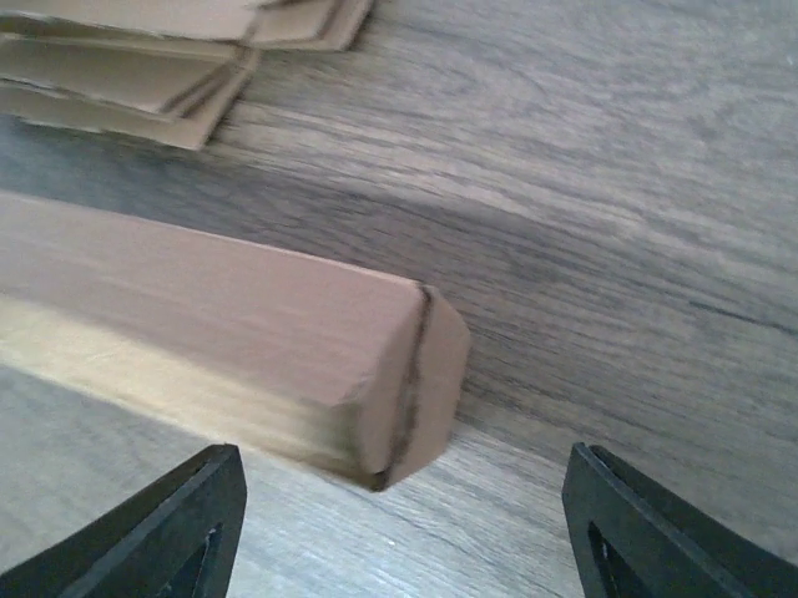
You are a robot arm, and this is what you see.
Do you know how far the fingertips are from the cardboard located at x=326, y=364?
I estimate 27 millimeters.
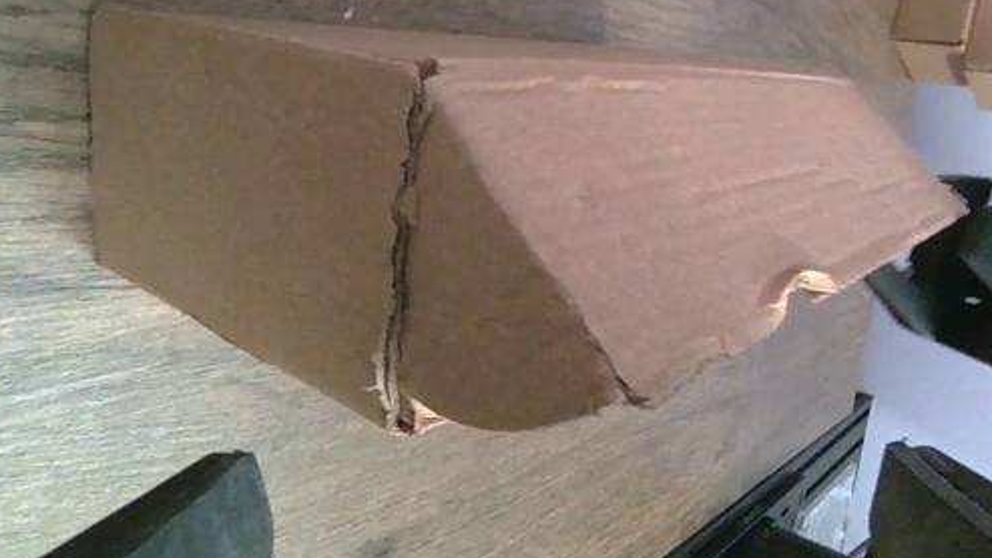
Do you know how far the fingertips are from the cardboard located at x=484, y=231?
I estimate 33 millimeters.
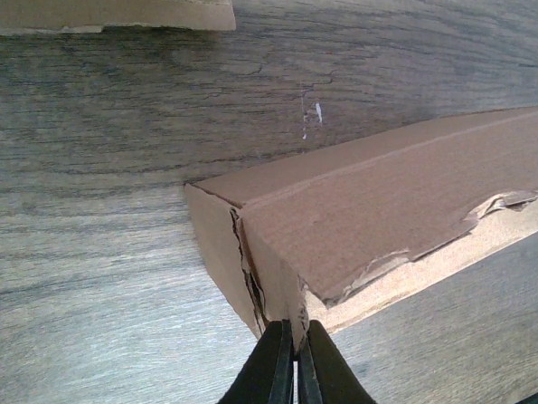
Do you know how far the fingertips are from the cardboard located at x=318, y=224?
I estimate 32 millimeters.
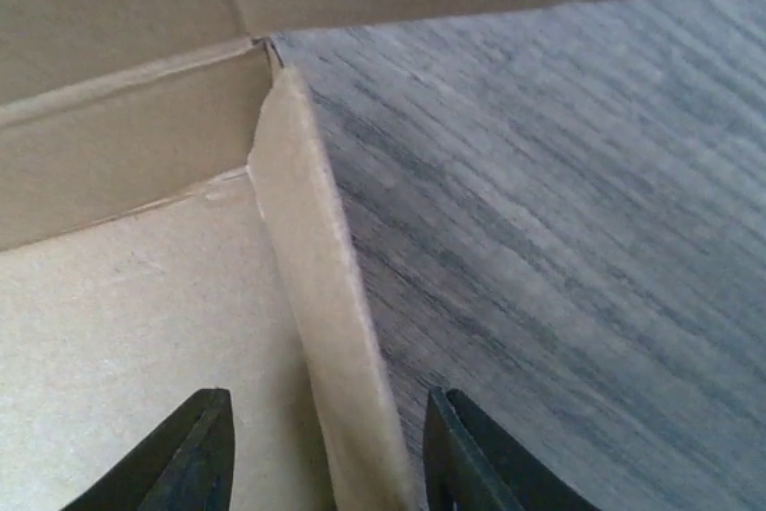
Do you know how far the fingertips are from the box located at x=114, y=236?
I estimate 62 millimeters.
